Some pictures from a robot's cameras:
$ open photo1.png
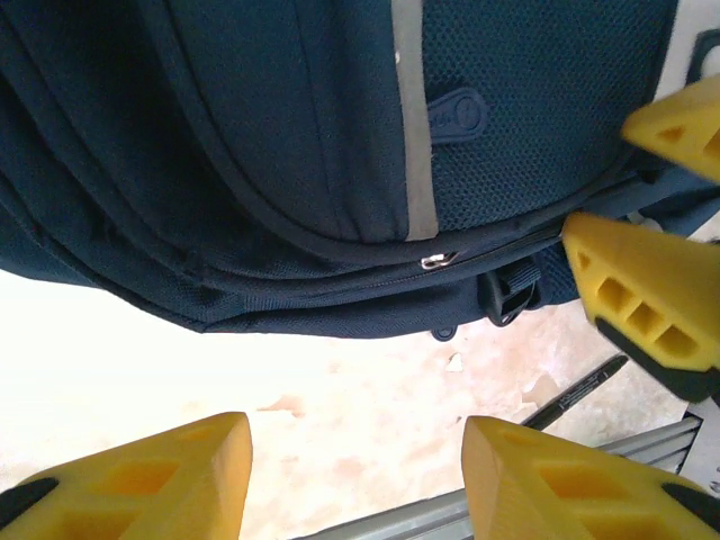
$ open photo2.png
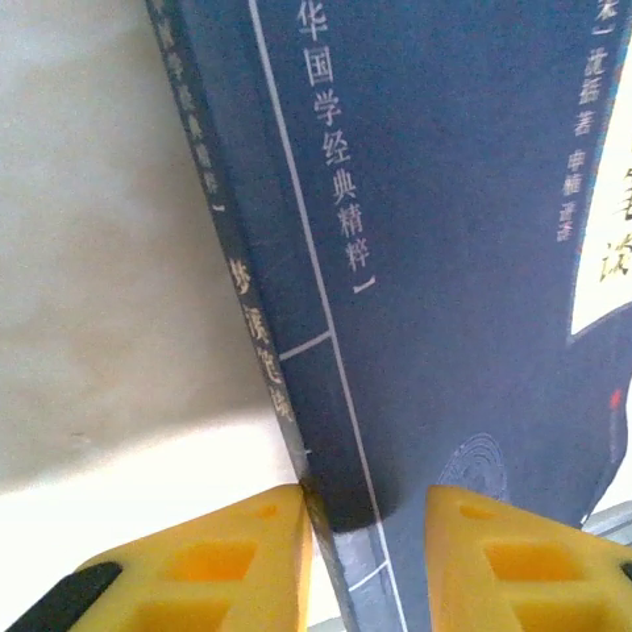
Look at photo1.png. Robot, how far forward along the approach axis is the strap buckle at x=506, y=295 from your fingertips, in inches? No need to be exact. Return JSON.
{"value_in": 4}

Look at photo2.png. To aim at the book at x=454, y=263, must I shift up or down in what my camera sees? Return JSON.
{"value": "up"}

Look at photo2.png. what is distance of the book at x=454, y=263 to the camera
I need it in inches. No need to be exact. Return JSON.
{"value_in": 4}

